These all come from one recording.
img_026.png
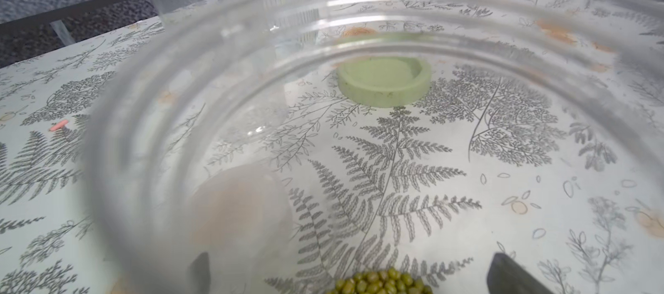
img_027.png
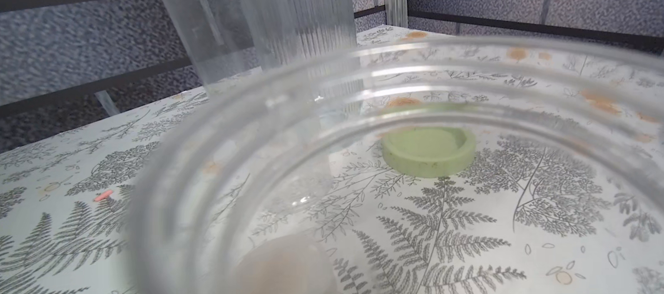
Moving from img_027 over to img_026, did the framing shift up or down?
Down
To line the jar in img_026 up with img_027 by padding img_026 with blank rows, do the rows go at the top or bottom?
Top
